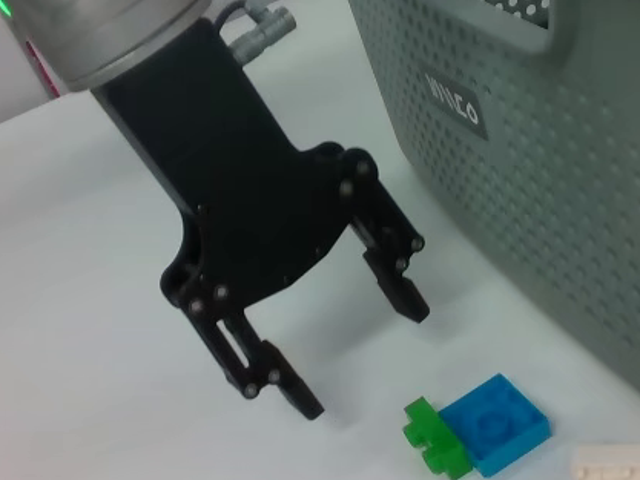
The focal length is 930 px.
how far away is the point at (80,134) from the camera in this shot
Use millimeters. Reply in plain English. The point at (80,134) sits about 700 millimetres away.
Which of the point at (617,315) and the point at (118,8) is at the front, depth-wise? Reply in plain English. The point at (118,8) is nearer.
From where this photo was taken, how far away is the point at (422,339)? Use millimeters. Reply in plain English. Roughly 413 millimetres from the viewpoint.
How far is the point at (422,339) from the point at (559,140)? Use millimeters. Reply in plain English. It's about 146 millimetres.
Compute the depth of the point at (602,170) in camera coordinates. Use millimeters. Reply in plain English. I'd say 277 millimetres.
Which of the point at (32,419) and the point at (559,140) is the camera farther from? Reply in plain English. I'd go with the point at (32,419).
